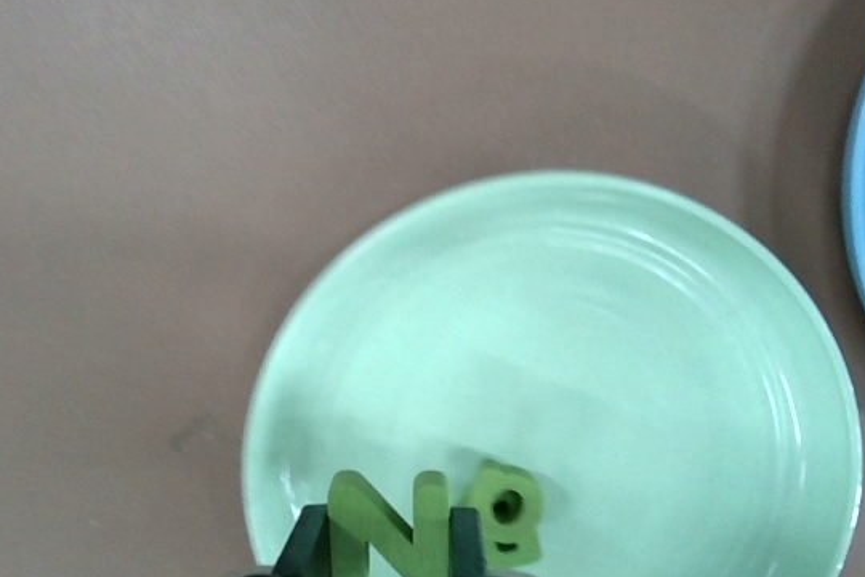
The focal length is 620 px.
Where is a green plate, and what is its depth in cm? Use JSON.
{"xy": [577, 327], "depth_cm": 21.4}
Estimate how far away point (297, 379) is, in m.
0.203
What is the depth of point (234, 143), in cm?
21.1
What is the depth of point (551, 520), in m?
0.225
